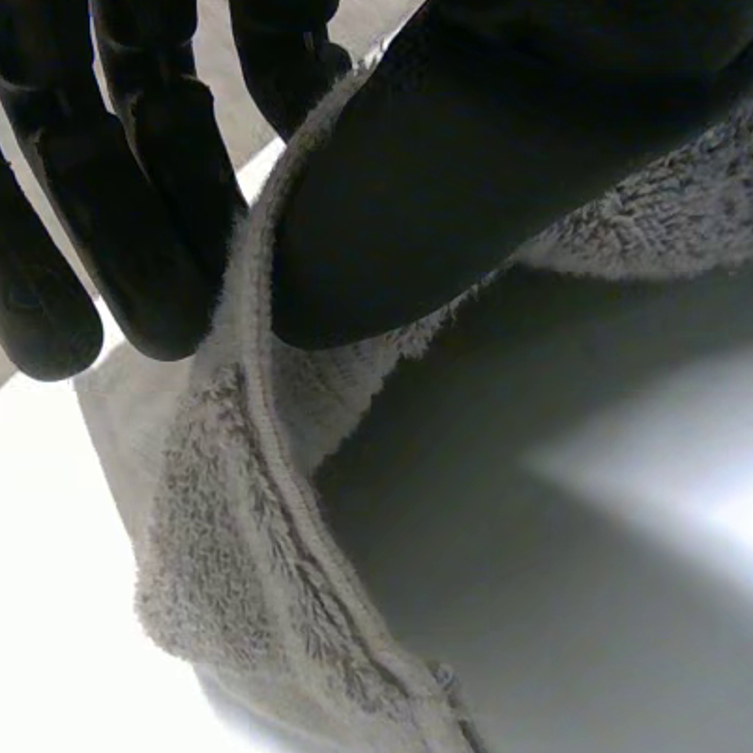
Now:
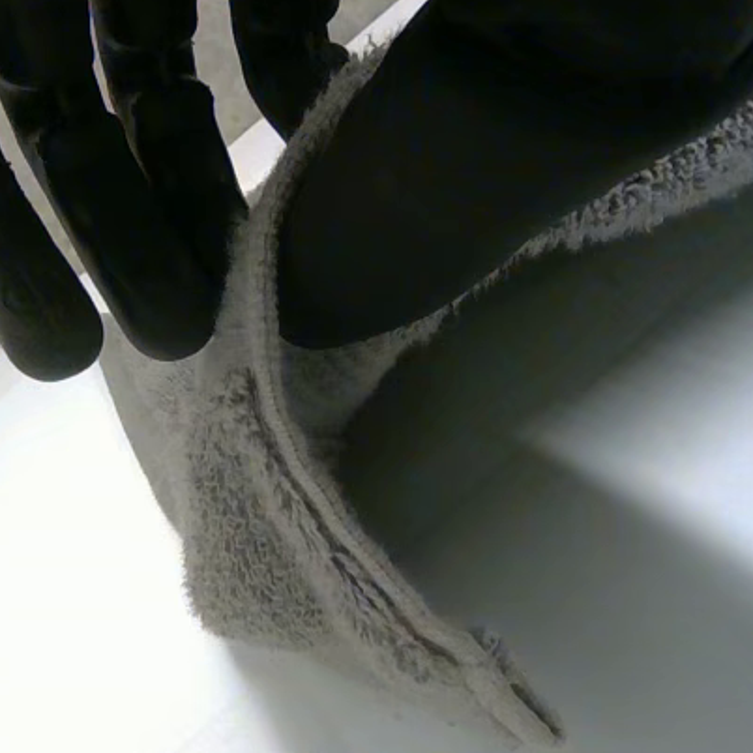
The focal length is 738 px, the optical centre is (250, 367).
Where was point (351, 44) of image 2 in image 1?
hidden
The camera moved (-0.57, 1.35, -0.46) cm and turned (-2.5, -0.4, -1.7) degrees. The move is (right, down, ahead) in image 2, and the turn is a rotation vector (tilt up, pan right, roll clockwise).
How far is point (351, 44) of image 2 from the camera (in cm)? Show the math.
In image 1: hidden, so can't triangulate
Depth ≈ 66.4 cm
